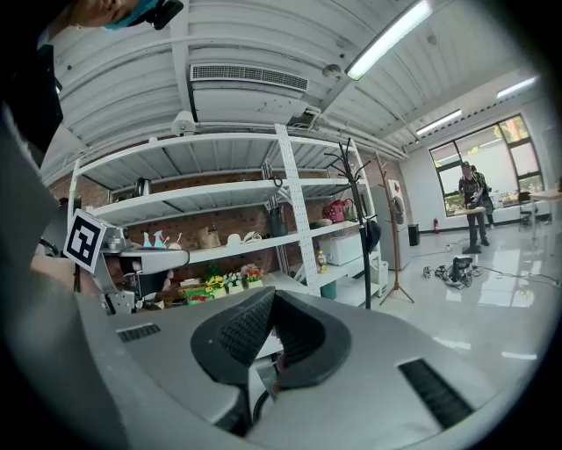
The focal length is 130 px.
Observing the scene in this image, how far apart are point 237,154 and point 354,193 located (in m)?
1.11

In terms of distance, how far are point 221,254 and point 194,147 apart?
0.88 metres

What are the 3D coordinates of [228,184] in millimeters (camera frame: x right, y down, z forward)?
(-320, -260, 818)

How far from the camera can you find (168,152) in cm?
81.1

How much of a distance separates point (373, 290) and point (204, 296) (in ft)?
5.72

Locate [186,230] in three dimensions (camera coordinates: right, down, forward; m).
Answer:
(-0.978, 0.072, 1.259)

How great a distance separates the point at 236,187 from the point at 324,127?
1917 millimetres

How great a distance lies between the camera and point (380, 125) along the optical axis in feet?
6.84

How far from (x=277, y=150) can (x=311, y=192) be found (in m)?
0.64

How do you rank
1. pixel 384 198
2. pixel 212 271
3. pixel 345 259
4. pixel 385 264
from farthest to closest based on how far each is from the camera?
1. pixel 384 198
2. pixel 385 264
3. pixel 345 259
4. pixel 212 271

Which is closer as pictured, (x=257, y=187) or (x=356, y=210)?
(x=257, y=187)

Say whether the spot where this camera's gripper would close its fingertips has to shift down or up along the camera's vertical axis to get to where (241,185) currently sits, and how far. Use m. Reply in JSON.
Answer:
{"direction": "up", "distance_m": 0.312}

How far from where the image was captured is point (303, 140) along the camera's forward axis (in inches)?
42.56

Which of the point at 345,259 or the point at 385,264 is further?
the point at 385,264

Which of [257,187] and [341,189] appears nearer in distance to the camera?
[257,187]

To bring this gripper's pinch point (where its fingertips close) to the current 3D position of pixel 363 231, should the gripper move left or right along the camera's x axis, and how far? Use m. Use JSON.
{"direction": "right", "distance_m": 0.720}

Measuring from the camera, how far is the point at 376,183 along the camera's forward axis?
8.365 ft

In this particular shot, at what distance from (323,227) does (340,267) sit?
17.81 inches

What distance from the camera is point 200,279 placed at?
1201mm

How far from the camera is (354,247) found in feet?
4.11

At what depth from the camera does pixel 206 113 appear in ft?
3.82

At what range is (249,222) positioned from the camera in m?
1.50

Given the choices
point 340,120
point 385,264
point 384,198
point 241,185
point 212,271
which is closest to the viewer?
point 241,185

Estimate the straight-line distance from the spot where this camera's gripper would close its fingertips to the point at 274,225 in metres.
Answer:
0.86

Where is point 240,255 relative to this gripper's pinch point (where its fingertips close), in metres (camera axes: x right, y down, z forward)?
(-0.412, 0.297, 1.320)

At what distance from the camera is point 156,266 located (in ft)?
0.50

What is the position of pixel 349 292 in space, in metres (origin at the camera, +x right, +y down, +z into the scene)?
(0.854, 0.808, 1.354)
